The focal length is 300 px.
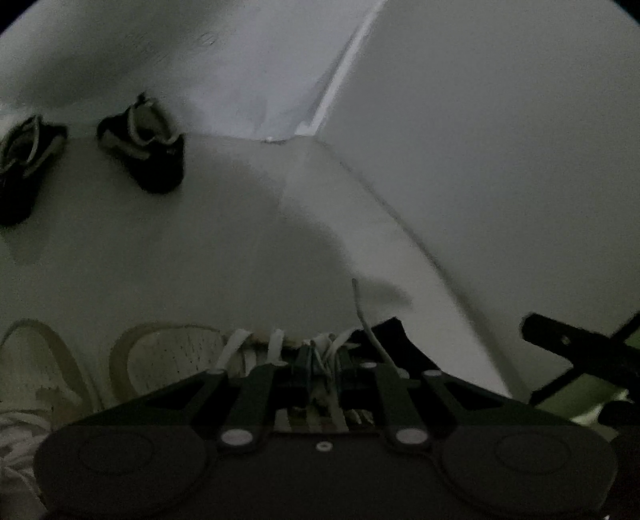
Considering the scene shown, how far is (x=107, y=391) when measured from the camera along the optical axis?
171 mm

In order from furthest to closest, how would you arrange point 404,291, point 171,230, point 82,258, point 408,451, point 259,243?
point 404,291 → point 259,243 → point 171,230 → point 82,258 → point 408,451

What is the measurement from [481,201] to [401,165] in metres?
0.166

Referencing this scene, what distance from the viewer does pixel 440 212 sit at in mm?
465

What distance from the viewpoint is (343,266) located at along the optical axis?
384 mm

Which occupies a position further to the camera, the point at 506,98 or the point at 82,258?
the point at 506,98

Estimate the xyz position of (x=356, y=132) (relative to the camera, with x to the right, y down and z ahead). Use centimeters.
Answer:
(6.2, -30.2, 56.6)

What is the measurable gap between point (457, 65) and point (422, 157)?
18.5 cm

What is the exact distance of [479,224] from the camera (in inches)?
16.33

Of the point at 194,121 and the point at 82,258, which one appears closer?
the point at 82,258

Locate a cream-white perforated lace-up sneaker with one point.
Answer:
[176,356]

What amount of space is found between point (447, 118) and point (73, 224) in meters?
0.553

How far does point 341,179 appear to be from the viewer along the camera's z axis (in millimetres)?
554

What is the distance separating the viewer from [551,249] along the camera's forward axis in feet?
1.092

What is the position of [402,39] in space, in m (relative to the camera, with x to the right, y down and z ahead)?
(0.144, -0.456, 0.421)

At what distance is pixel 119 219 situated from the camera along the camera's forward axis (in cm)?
27.8

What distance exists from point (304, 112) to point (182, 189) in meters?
0.340

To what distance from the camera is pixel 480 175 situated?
39.7 centimetres
